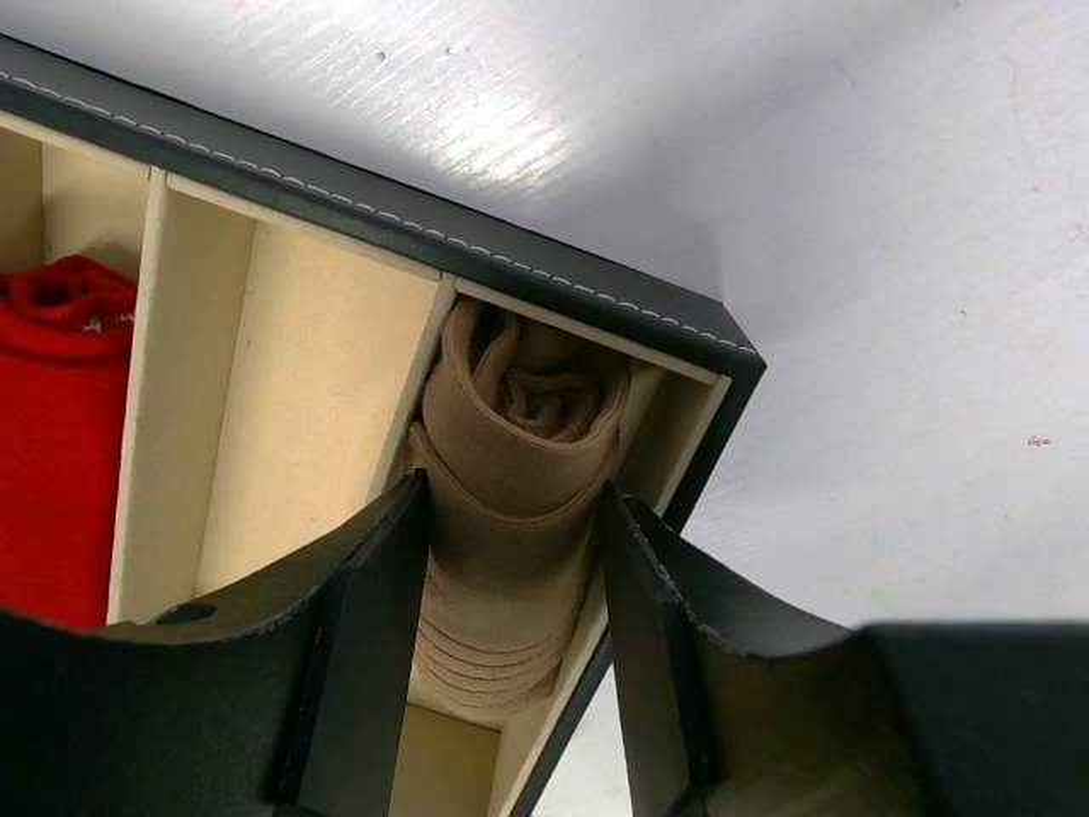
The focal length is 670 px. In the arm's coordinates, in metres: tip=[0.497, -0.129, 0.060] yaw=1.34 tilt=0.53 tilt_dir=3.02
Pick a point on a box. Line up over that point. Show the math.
Box: pixel (300, 276)
Where the gripper would land: (515, 492)
Gap right in the image ≈ -0.061 m
Gap up in the image ≈ 0.041 m
Image right, in the arm's axes = (cos(yaw), sin(yaw)) = (cos(1.34), sin(1.34)) = (0.229, 0.973)
Image up, in the arm's axes = (-sin(yaw), cos(yaw)) = (-0.973, 0.229)
Move = gap right · image right + gap up · image up = -0.061 · (0.229, 0.973) + 0.041 · (-0.973, 0.229) = (-0.054, -0.050) m
Target = tip + move = (0.497, -0.129) + (-0.054, -0.050) = (0.443, -0.179) m
Length of the move = √((-0.054)² + (-0.050)²) = 0.074 m
Lined up before moving (within 0.02 m)? 0.074 ≥ 0.02, so no
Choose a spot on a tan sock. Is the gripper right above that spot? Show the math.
Tan sock: pixel (516, 441)
Where the gripper would land: (515, 492)
Gap right in the image ≈ 0.002 m
Gap up in the image ≈ 0.020 m
Image right, in the arm's axes = (cos(yaw), sin(yaw)) = (cos(1.34), sin(1.34)) = (0.229, 0.973)
Image up, in the arm's axes = (-sin(yaw), cos(yaw)) = (-0.973, 0.229)
Move = gap right · image right + gap up · image up = 0.002 · (0.229, 0.973) + 0.020 · (-0.973, 0.229) = (-0.019, 0.007) m
Target = tip + move = (0.497, -0.129) + (-0.019, 0.007) = (0.478, -0.122) m
Length of the move = √((-0.019)² + 0.007²) = 0.02025 m
Lined up (within 0.02 m)? 0.02025 ≥ 0.02, so no
